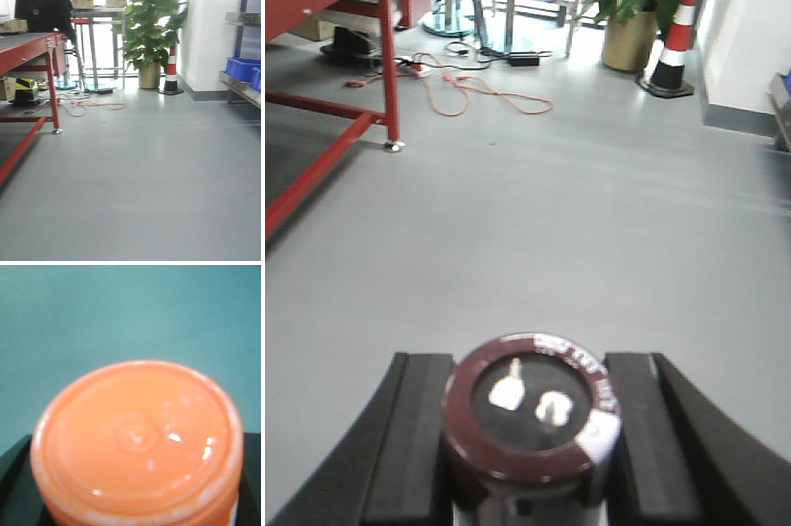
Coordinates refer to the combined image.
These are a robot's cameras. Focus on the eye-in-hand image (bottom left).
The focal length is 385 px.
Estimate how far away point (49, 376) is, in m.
1.542
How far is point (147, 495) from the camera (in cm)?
8.8
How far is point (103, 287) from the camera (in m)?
1.981
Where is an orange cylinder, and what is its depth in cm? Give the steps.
Location: (136, 440)
Opposite edges: (30, 456), (243, 456)
Size in pixels = 243 - 30 = 213 px
Actual size ≈ 5.2 cm
Distance from the camera = focal length · actual size / size in pixels = 385 · 5.2 / 213 = 9.4 cm
